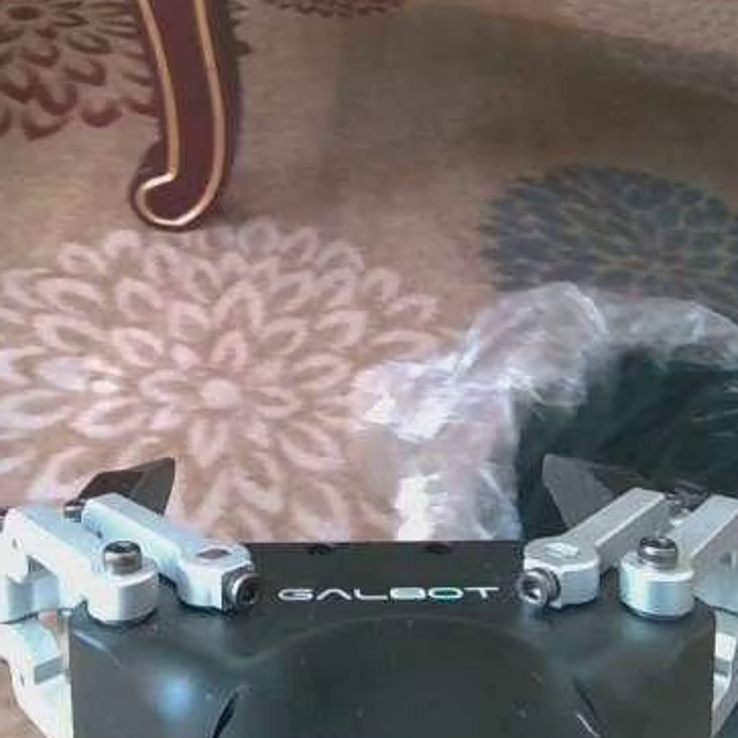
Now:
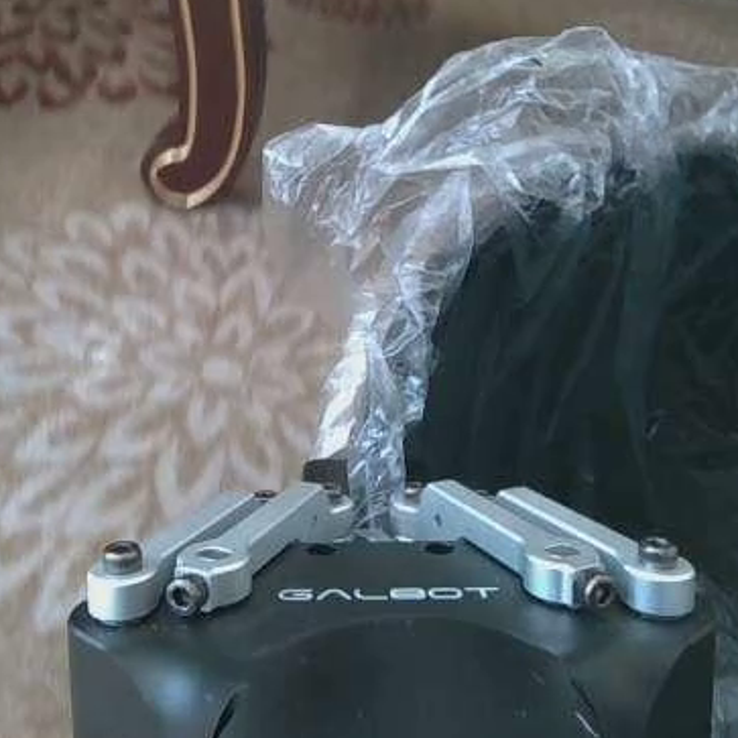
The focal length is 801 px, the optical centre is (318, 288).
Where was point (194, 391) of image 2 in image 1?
[194, 416]
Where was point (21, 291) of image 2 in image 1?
[22, 330]
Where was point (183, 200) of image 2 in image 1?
[172, 223]
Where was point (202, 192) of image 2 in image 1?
[189, 214]
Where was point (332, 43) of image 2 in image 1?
[310, 42]
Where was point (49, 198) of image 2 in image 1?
[42, 231]
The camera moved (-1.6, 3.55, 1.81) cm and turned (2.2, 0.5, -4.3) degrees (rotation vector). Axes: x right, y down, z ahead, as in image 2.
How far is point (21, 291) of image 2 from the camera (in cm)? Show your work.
In image 1: (22, 330)
Lens distortion: small
Without the rotation = (22, 330) rotated by (-2.2, -0.5, 4.3) degrees = (10, 338)
Disparity in y = 338 − 291 = 47 px
Pixels from centre = 338 − 288 = 50 px
Depth = (focal length × move down − pixels from centre × move ahead) / disparity = (801 × 3.55 − 50 × 1.81) / 47 = (2843.55 − 90.5) / 47 = 2753.05 / 47 = 58.6 cm
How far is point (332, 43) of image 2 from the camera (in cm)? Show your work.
In image 1: (310, 42)
Lens distortion: small
Without the rotation = (310, 42) rotated by (-2.2, -0.5, 4.3) degrees = (320, 75)
Disparity in y = 75 − 43 = 32 px
Pixels from centre = 75 − 288 = -213 px
Depth = (focal length × move down − pixels from centre × move ahead) / disparity = (801 × 3.55 − (-213) × 1.81) / 32 = (2843.55 − (-385.53)) / 32 = 3229.08 / 32 = 100.9 cm
